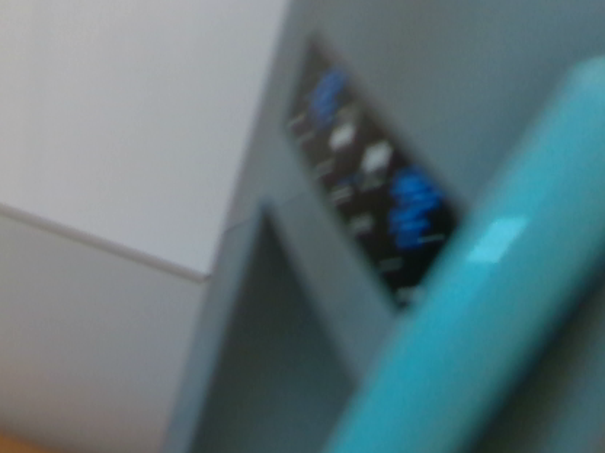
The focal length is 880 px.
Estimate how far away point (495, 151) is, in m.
0.181
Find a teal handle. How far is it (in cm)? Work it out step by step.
Pixel: (511, 273)
Opposite edges: (417, 309), (517, 379)
Apparent span = sqrt((517 - 417)^2 + (379 - 309)^2) = 122 px
Actual span: about 2.1 cm
Distance from the camera = focal length * actual span / apparent span = 880 * 2.1 / 122 = 15.1 cm
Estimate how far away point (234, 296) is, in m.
0.316
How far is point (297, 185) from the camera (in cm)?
27.7
